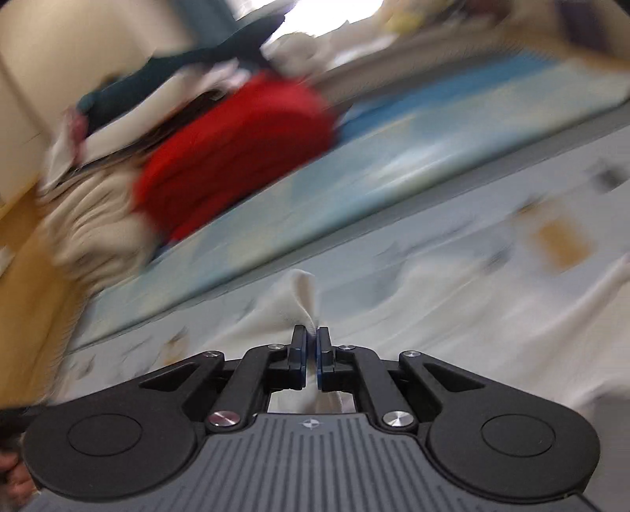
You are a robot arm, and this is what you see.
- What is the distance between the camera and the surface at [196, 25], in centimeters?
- 116.2 centimeters
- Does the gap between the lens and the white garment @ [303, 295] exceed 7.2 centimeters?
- yes
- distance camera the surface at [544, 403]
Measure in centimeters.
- 5.1 centimeters
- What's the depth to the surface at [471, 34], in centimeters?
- 76.5 centimeters
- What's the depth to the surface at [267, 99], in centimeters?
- 59.4 centimeters
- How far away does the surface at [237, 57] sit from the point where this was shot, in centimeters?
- 66.4 centimeters
